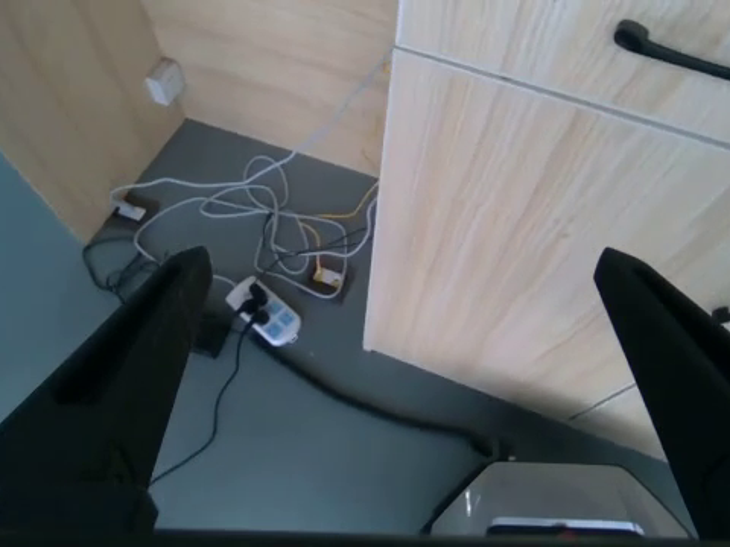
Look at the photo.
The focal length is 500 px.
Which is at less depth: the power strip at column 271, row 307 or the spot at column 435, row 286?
spot at column 435, row 286

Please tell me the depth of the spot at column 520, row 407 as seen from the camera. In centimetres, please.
92.9

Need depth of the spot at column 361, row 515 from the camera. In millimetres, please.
838

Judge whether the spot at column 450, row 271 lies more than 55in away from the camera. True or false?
false

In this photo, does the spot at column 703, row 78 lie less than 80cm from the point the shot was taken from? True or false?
true

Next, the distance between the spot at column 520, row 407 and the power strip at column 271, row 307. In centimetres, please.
51.7

